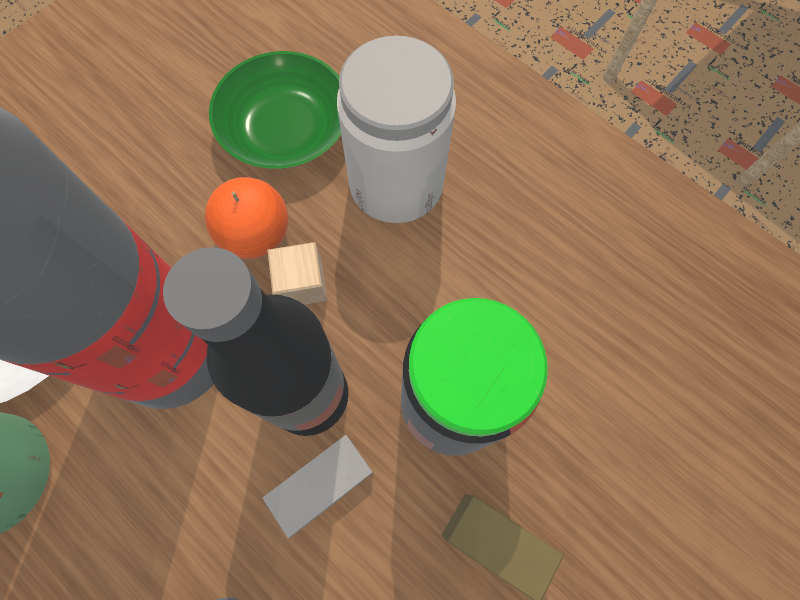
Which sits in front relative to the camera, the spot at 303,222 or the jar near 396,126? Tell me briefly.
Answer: The jar near 396,126, it seems.
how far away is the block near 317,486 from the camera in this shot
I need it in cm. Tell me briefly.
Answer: Roughly 37.3cm from the viewpoint.
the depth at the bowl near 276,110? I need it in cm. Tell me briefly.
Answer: 48.5cm.
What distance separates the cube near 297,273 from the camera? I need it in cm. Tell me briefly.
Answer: About 40.2cm.
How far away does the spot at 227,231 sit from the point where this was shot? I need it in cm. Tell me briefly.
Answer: Roughly 39.8cm from the viewpoint.
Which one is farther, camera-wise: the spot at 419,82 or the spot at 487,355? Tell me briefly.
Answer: Looks like the spot at 419,82.
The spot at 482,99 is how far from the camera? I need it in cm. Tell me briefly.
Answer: 49.5cm from the camera.
